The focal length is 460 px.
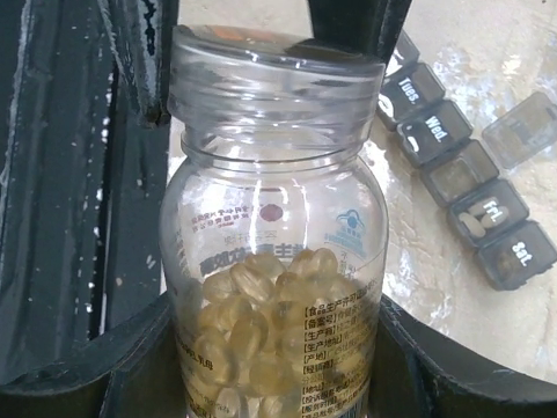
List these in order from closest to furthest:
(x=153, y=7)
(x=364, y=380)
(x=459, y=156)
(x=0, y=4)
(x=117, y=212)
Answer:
(x=153, y=7)
(x=364, y=380)
(x=459, y=156)
(x=117, y=212)
(x=0, y=4)

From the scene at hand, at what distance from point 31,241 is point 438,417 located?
0.282 metres

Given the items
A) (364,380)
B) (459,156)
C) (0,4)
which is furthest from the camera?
(0,4)

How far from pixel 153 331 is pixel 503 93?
0.282 m

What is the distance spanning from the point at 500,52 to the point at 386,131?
0.095 meters

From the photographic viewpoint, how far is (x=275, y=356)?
0.312 feet

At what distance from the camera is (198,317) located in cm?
9.7

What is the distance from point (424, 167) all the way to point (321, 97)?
0.204 meters

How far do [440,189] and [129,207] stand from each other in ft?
0.634

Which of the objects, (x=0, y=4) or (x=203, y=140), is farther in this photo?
(x=0, y=4)

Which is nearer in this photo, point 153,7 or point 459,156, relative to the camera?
point 153,7

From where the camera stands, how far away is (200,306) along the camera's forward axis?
0.096m

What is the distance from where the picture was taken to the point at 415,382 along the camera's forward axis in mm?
78

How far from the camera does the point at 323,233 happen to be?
8.9 centimetres

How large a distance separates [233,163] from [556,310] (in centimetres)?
25.8

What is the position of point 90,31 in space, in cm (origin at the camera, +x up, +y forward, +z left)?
(12.1, 31.9, 12.9)

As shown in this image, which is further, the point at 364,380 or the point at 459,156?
the point at 459,156

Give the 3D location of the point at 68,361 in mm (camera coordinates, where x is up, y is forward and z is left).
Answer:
(-29, 84, 40)

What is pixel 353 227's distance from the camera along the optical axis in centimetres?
9.3

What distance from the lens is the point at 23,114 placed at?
11.95 inches

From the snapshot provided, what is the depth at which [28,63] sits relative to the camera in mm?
312

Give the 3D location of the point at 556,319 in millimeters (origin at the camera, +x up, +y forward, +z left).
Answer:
(-65, 262, -164)

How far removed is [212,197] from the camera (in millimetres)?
89
